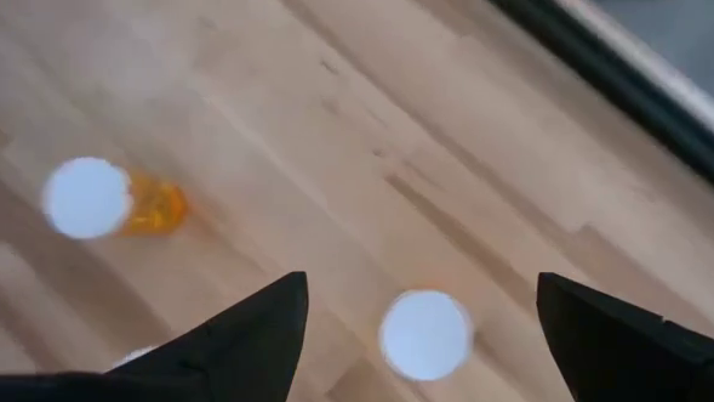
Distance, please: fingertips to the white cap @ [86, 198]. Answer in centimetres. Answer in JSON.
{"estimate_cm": 21.0}
